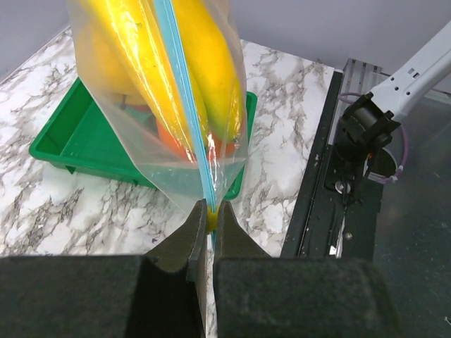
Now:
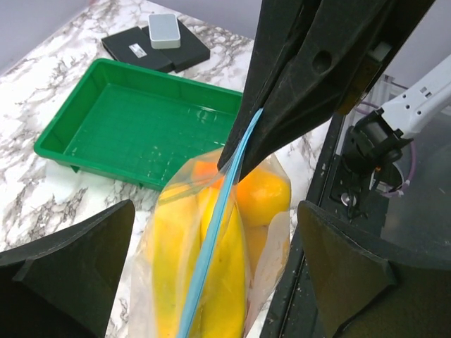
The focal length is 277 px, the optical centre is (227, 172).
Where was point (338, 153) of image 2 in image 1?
[330, 143]
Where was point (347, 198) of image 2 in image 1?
[341, 186]
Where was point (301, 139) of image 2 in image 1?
[293, 130]
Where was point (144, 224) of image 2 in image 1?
[141, 220]
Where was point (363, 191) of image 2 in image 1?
[357, 178]
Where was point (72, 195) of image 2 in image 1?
[68, 196]
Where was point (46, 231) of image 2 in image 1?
[44, 232]
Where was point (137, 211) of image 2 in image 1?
[133, 208]
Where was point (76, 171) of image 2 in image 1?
[72, 172]
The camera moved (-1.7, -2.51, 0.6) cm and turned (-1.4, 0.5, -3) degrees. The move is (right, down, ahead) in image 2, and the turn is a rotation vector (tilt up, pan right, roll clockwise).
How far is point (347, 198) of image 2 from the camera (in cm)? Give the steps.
Same point in image 1: (341, 186)
Lens distortion: small
Without the rotation = (341, 186) rotated by (1.4, -0.5, 3) degrees = (337, 185)
Parallax in y = 185 − 198 = -13 px
Pixels from centre = 185 − 172 = 13 px
Depth = (focal length × move down − pixels from centre × move ahead) / parallax = (277 × (-2.51) − 13 × 0.6) / (-13) = (-695.27 − 7.8) / (-13) = -703.07 / (-13) = 54.1 cm
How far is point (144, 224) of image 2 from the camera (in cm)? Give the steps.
Same point in image 1: (141, 220)
Lens distortion: small
Without the rotation = (141, 220) rotated by (1.4, -0.5, 3) degrees = (136, 209)
Parallax in y = 209 − 224 = -15 px
Pixels from centre = 209 − 172 = 37 px
Depth = (focal length × move down − pixels from centre × move ahead) / parallax = (277 × (-2.51) − 37 × 0.6) / (-15) = (-695.27 − 22.2) / (-15) = -717.47 / (-15) = 47.8 cm
